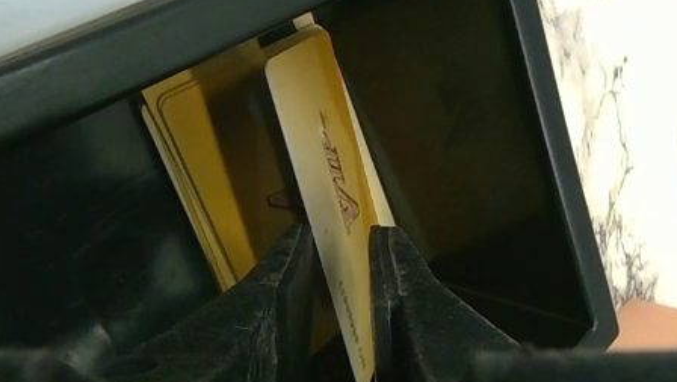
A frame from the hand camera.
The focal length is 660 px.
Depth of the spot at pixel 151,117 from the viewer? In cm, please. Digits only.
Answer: 16.0
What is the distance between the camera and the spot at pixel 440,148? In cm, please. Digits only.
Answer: 17.5
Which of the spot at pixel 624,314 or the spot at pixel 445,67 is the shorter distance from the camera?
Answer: spot at pixel 445,67
